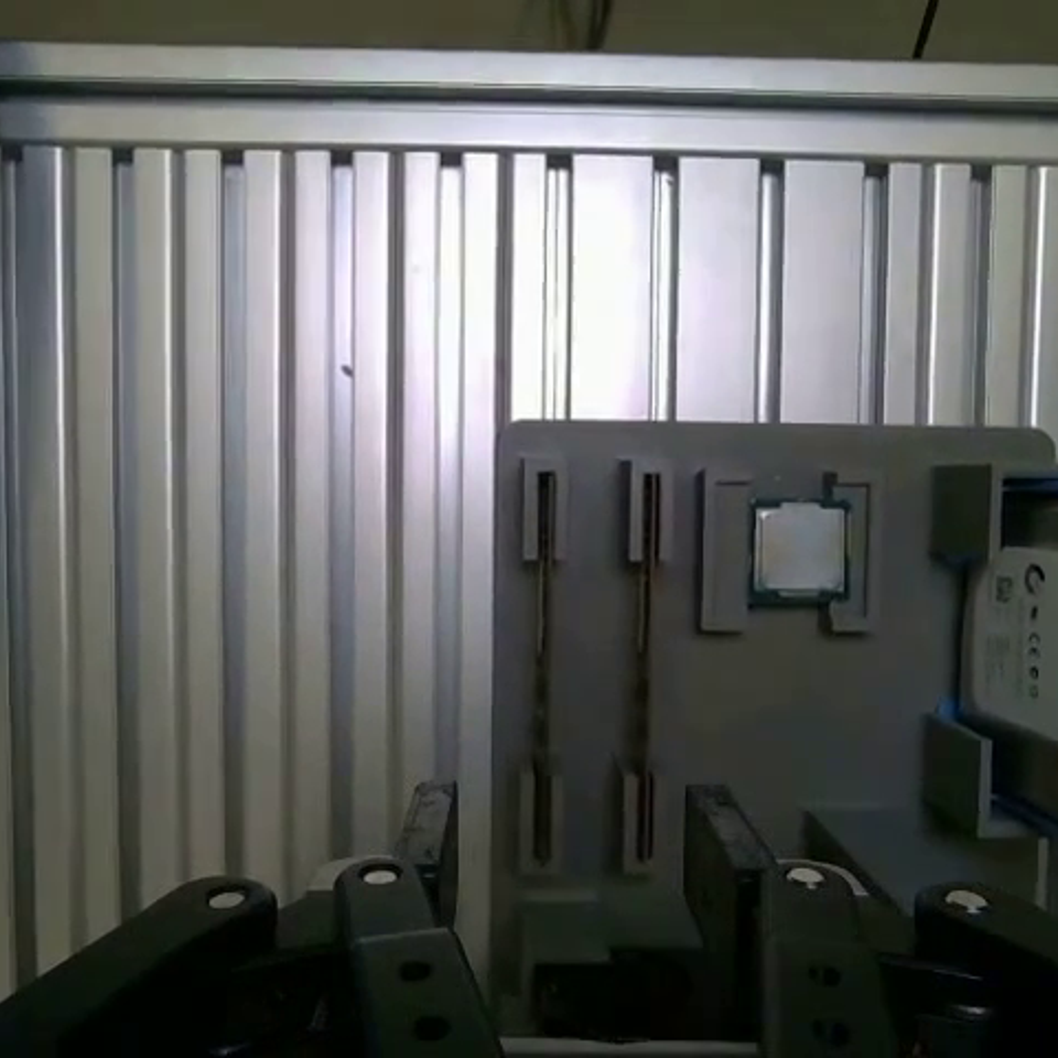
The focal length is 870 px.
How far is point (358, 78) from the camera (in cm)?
31.2
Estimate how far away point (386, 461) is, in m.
0.32
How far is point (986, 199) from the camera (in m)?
0.32
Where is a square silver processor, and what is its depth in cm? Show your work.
Position in the image: (801, 538)
Endpoints: (798, 601), (801, 501)
Span in the image = √((801 - 798)² + (601 - 501)²) = 100 px
Real span ≈ 3.5 cm
Distance from the camera = focal length × real span / span in the image = 870 × 3.5 / 100 = 30.4 cm
